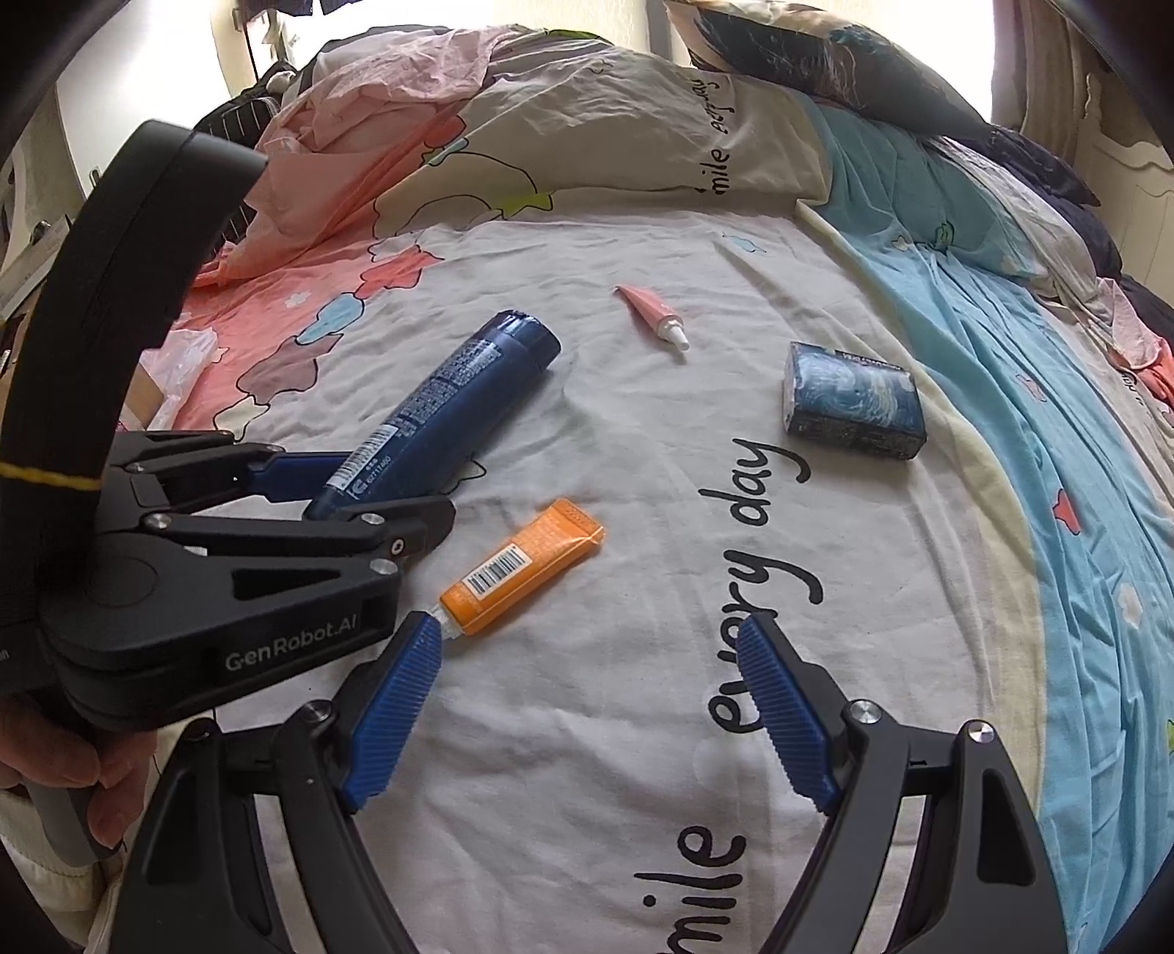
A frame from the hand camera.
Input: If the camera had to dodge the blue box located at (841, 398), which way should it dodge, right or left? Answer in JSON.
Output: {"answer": "left"}
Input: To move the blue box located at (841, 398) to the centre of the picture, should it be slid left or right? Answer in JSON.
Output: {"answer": "left"}
